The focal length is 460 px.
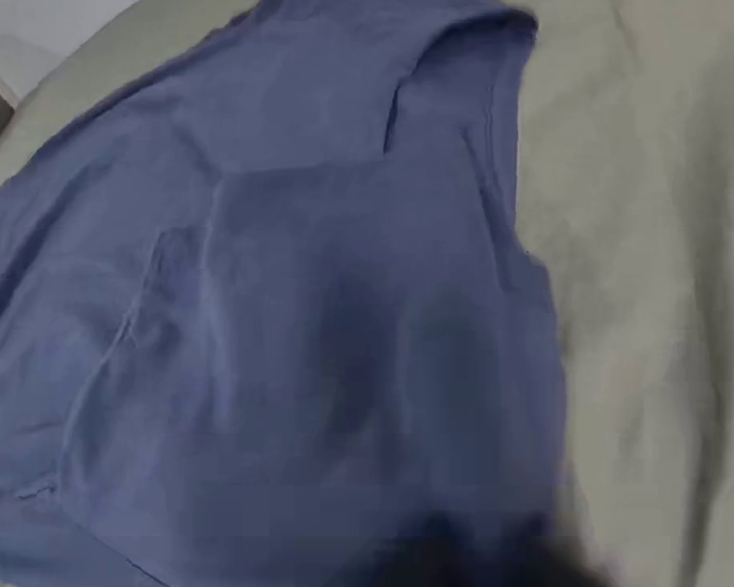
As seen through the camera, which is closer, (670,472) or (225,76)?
(670,472)

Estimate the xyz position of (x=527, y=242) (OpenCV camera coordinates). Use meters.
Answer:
(0.059, -0.020, 0.162)

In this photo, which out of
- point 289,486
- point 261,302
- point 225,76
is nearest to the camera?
point 289,486

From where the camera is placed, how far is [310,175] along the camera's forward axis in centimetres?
22.1

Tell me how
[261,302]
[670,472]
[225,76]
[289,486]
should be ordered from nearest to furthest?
[670,472] < [289,486] < [261,302] < [225,76]

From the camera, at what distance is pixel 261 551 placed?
0.126 m

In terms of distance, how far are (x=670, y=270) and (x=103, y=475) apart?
0.826 ft

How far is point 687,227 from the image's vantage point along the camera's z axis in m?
0.138

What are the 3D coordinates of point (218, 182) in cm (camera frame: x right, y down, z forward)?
(-8.7, -6.4, 25.5)

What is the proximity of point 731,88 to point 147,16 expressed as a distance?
87.2 cm

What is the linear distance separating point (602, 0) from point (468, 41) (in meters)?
0.099

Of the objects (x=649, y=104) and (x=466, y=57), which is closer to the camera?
(x=649, y=104)

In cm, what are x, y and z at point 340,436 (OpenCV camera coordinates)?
(-0.9, 4.4, 13.8)

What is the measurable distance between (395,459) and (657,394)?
8.3 cm

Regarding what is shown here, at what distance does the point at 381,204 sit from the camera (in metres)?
0.194

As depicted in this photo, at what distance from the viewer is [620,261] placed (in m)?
0.143

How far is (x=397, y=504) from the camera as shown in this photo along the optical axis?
0.395 ft

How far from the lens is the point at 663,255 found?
0.449 feet

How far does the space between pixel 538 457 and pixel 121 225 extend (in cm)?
29.6

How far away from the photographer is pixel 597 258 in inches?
5.80

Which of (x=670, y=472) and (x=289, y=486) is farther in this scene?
(x=289, y=486)

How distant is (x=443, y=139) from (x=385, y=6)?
0.182 meters

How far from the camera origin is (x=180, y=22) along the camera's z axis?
1.732 ft
